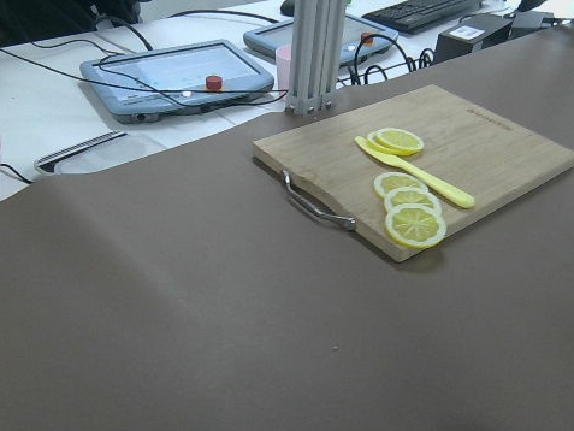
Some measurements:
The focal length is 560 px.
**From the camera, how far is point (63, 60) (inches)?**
43.1 in

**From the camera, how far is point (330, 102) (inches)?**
29.5 in

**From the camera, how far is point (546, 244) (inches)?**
21.7 in

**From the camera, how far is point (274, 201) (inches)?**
23.0 in

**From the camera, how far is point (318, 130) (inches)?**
26.6 in

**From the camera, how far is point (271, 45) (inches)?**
45.2 in

